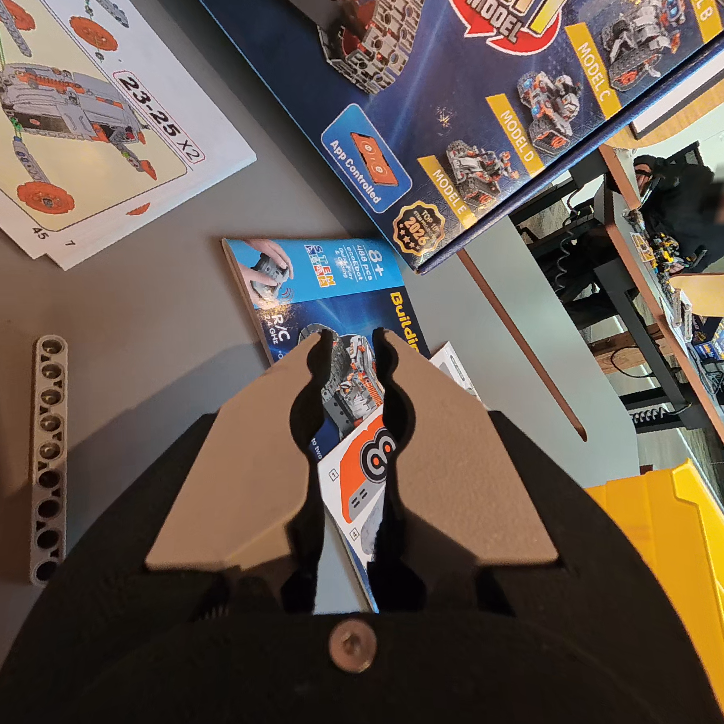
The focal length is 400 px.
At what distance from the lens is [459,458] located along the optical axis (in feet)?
0.269

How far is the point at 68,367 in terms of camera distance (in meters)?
0.130

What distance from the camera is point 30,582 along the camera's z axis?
0.352ft

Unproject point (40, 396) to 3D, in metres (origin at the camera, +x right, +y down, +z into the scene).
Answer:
(-0.097, 0.011, 0.119)

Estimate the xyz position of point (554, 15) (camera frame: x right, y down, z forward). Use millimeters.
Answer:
(90, -161, 190)

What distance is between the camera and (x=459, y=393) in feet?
0.334

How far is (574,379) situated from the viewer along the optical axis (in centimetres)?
47.0

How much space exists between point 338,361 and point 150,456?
0.332 feet

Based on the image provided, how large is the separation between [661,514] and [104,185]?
340 mm

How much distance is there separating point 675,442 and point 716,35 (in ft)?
16.865

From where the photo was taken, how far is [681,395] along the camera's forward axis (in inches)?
67.31

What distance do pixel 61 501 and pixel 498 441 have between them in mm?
120

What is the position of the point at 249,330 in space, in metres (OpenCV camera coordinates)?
(-0.052, -0.014, 0.183)

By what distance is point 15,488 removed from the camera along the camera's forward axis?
0.367 ft

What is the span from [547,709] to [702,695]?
2.2 cm

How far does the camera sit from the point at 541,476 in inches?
3.06

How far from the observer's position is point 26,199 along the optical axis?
13.6 cm
